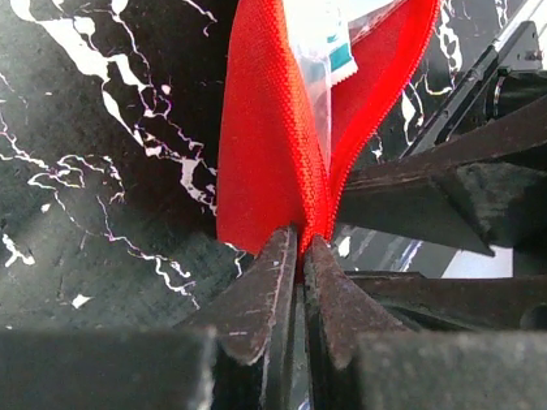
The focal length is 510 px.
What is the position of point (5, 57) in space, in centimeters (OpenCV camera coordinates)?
(-9.7, -5.3, 18.7)

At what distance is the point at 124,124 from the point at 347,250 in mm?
177

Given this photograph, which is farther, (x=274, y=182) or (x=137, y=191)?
(x=137, y=191)

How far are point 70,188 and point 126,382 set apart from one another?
19.2 centimetres

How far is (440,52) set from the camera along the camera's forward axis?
38.2cm

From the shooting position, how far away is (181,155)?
0.243 meters

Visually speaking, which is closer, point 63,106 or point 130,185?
point 63,106

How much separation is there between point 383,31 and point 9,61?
14.0 centimetres

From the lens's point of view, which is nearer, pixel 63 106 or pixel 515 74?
pixel 63 106

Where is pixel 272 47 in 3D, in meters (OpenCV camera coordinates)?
(0.000, -0.041, 0.132)

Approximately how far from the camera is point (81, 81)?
0.206 m

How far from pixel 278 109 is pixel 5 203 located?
12.0cm

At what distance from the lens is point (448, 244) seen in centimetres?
18.5

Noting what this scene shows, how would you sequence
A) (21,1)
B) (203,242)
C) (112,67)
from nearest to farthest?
(21,1)
(112,67)
(203,242)

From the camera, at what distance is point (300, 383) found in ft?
1.078

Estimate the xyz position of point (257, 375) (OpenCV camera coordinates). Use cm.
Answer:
(-0.1, 1.5, 4.6)

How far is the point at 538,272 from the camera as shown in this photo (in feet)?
0.544

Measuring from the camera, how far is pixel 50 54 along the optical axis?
0.644 feet

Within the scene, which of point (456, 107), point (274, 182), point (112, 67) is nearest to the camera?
point (274, 182)

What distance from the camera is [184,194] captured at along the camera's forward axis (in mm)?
247

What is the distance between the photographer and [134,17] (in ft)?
0.709

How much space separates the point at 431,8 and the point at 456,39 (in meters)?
0.233
